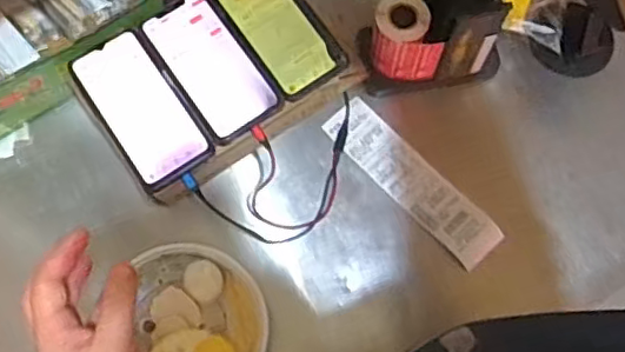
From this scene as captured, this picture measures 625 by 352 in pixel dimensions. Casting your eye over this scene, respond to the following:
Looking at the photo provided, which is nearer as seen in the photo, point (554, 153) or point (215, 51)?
point (215, 51)

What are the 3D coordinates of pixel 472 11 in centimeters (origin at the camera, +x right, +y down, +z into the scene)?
(14.5, -14.9, 62.8)

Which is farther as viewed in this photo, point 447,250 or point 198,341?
point 447,250

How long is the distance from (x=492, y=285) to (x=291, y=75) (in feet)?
0.936

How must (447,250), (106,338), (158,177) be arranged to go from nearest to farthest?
(106,338) < (158,177) < (447,250)

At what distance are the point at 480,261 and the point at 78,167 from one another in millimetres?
428

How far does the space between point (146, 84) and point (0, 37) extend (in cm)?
18.6

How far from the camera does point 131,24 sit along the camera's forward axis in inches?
26.38

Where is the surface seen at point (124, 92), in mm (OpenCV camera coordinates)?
(-179, -79, 651)

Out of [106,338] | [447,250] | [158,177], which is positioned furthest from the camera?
[447,250]

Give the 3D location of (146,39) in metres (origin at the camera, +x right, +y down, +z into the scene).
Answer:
(-0.161, -0.133, 0.667)

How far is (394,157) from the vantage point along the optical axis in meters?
0.728

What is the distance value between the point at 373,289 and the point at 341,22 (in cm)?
30.1

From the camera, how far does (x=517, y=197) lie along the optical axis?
2.413ft

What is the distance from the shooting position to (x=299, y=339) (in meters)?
0.711

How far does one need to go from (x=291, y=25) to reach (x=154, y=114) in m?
0.156

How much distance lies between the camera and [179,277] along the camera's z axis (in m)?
0.647

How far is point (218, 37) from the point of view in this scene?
2.188 ft

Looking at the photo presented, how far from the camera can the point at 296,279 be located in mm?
704

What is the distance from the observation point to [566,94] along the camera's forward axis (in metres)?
0.759

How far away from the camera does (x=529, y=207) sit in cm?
73.0

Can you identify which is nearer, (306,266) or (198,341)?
(198,341)

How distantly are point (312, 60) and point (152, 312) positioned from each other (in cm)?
28.1
